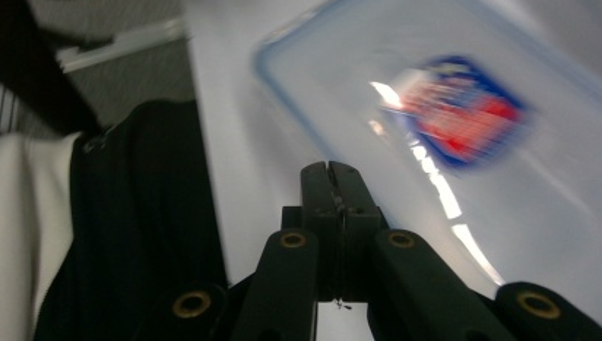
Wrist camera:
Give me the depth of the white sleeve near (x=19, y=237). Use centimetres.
About 24.0 centimetres from the camera.
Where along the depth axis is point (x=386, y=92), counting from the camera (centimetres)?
It's 23.3 centimetres away.
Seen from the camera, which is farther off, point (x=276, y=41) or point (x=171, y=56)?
Point (x=171, y=56), I'd say.
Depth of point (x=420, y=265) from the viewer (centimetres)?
Maybe 6.3 centimetres.
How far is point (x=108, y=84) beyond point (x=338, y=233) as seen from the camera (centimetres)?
Depth difference is 99.0 centimetres.
